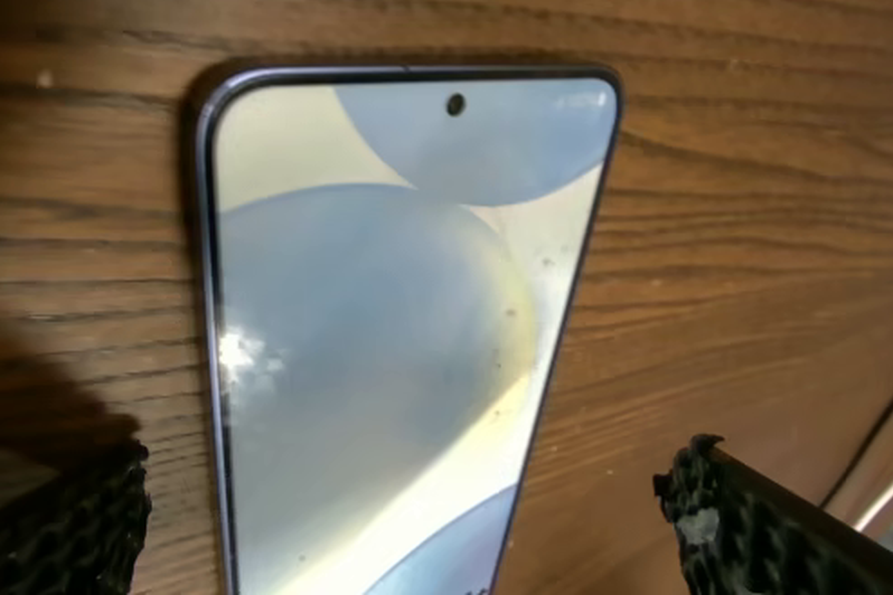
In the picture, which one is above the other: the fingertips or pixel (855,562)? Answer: the fingertips
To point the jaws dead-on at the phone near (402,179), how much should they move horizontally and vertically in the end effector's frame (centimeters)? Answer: 0.4 cm right and 4.5 cm up
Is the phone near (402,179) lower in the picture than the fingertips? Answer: no
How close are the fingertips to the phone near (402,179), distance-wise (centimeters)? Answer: 4.8 cm
